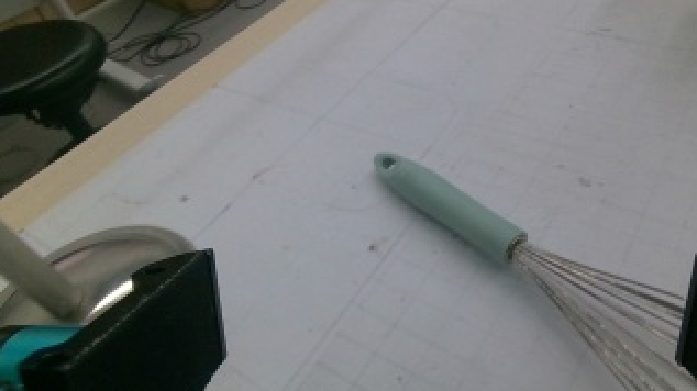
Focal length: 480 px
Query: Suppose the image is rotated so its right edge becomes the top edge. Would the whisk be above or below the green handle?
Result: above
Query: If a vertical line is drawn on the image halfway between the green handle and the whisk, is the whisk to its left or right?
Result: right
